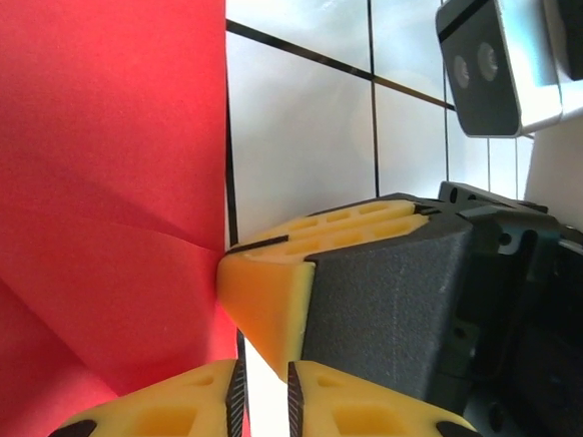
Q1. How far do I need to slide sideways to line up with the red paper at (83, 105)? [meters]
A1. 0.046m left

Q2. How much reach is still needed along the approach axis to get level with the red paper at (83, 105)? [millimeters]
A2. 34mm

